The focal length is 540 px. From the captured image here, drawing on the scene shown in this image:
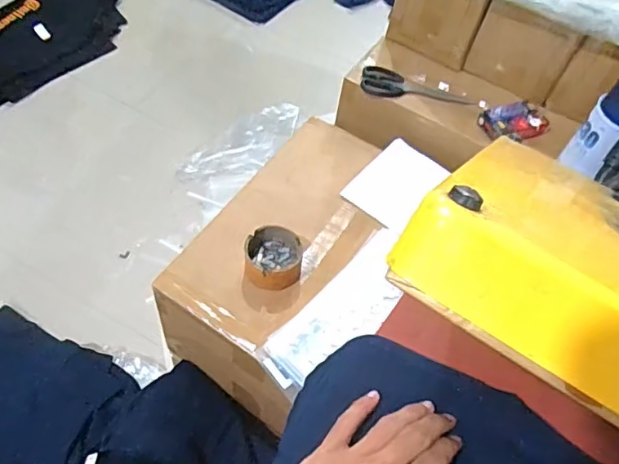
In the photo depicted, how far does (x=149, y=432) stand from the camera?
32.92 inches

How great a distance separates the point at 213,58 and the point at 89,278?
91.7 cm

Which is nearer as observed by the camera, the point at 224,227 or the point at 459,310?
the point at 459,310

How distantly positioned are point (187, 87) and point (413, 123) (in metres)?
1.142

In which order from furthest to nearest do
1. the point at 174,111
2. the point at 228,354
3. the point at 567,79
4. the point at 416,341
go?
1. the point at 174,111
2. the point at 567,79
3. the point at 228,354
4. the point at 416,341

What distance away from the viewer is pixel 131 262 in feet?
4.463

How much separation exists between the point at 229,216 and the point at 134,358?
517mm

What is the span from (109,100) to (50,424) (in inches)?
41.17

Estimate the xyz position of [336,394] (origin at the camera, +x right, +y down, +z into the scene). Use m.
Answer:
(0.024, 0.144, 0.475)

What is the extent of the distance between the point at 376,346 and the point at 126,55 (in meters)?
1.597

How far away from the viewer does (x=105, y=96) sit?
1.725 m

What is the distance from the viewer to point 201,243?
0.789 metres

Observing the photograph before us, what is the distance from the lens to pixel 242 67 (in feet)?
6.092

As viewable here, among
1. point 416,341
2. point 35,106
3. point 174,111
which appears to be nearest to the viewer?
point 416,341

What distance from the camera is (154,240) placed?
139.2 cm

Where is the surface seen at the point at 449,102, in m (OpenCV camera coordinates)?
(0.241, -0.223, 0.965)

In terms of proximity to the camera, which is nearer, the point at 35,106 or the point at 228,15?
the point at 35,106

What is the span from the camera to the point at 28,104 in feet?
5.180

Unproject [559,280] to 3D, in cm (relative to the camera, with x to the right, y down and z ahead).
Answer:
(8.5, 1.7, 18.9)

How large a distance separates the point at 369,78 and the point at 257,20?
1.031 m

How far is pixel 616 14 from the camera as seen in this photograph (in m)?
0.759

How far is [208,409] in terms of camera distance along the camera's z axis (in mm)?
856

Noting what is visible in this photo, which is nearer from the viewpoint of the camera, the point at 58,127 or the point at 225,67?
the point at 58,127
